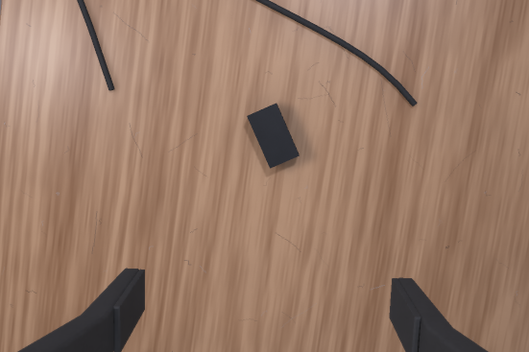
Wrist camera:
Prompt: lateral/vertical alignment correction for the block located at (273, 135)
Measure in cm. Spell it out.
Response: Zero centimetres to the right / two centimetres up

Prompt: sideways move needed to align with the point at (348, 5) (cm)? Spell it out.
Response: Six centimetres to the right

Prompt: What distance along the pointing axis separates the jaws from the block located at (273, 135) (cm)? Spell it out.
Response: Twenty-one centimetres

Prompt: How far is the point at (167, 256) from the end of the gripper fingers (cm)? Spell it out.
Response: Twenty-five centimetres

Prompt: What depth does the camera see the point at (348, 5) at (cm)? Spell it out.
Response: Thirty-seven centimetres

